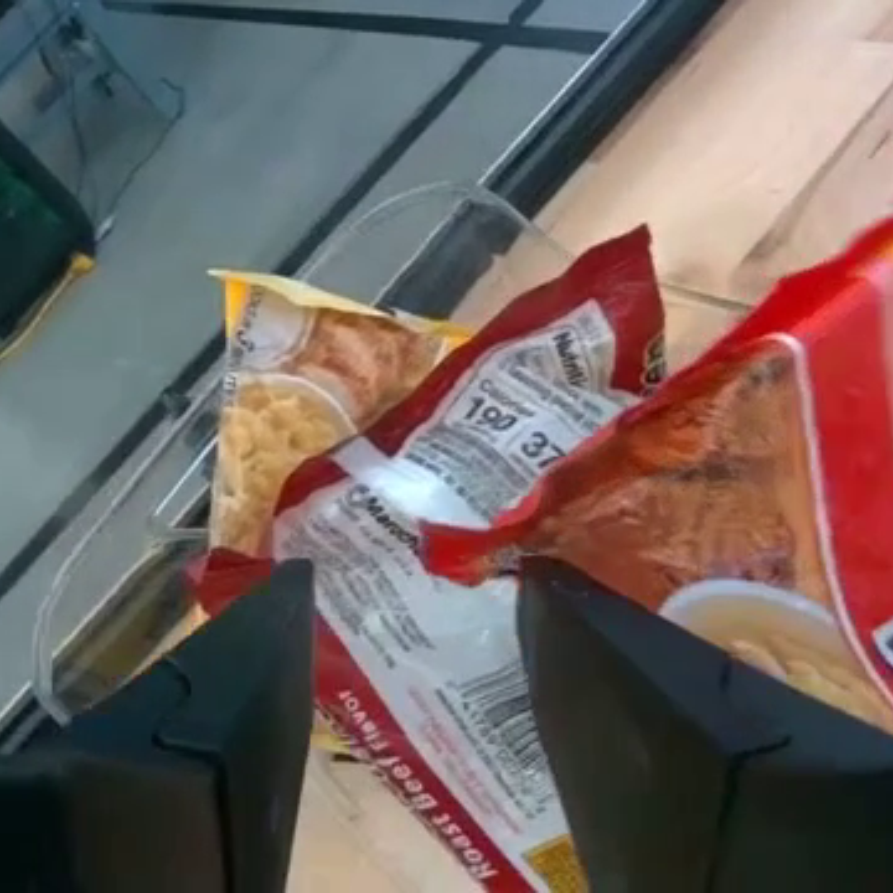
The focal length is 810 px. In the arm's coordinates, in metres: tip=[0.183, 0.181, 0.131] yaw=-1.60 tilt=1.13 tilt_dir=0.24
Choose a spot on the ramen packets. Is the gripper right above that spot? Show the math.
Ramen packets: at (747, 472)
Spot straight below the gripper: (671, 847)
Error right in the picture ~ 0.044 m
Error up in the picture ~ 0.015 m
Picture right, in the arm's axes = (cos(yaw), sin(yaw)) = (cos(-1.60), sin(-1.60)) = (-0.029, -1.000)
Picture up, in the arm's axes = (-sin(yaw), cos(yaw)) = (1.000, -0.029)
Move = error right * picture right + error up * picture up = 0.044 * (-0.029, -1.000) + 0.015 * (1.000, -0.029) = (0.014, -0.044) m
Goal = tip + move = (0.183, 0.181) + (0.014, -0.044) = (0.197, 0.137) m
Distance to move = sqrt(0.014**2 + (-0.044)**2) = 0.046 m
Lined up (within 0.02 m)? 0.046 >= 0.02, so no
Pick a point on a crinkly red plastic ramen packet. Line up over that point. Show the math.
Crinkly red plastic ramen packet: at (599, 472)
Spot straight below the gripper: (671, 847)
Error right in the picture ~ 0.025 m (measured in the arm's xy plane; from this camera angle, the point appears left of the landing spot)
Error up in the picture ~ 0.016 m
Picture right, in the arm's axes = (cos(yaw), sin(yaw)) = (cos(-1.60), sin(-1.60)) = (-0.029, -1.000)
Picture up, in the arm's axes = (-sin(yaw), cos(yaw)) = (1.000, -0.029)
Move = error right * picture right + error up * picture up = 0.025 * (-0.029, -1.000) + 0.016 * (1.000, -0.029) = (0.015, -0.025) m
Goal = tip + move = (0.183, 0.181) + (0.015, -0.025) = (0.198, 0.156) m
Distance to move = sqrt(0.015**2 + (-0.025)**2) = 0.029 m
Already lined up (within 0.02 m)? 0.029 >= 0.02, so no
